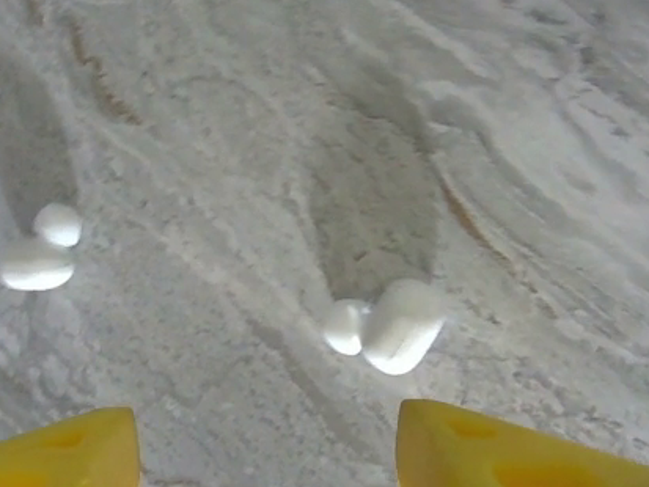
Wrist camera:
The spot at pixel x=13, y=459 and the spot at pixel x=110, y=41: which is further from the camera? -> spot at pixel x=110, y=41
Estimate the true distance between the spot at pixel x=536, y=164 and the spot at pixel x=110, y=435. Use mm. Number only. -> 98
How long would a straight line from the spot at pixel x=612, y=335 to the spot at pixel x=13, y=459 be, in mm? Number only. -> 116
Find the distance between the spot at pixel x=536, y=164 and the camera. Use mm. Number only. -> 131
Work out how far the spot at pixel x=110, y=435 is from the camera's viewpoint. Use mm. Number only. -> 79
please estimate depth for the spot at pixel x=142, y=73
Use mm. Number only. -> 150
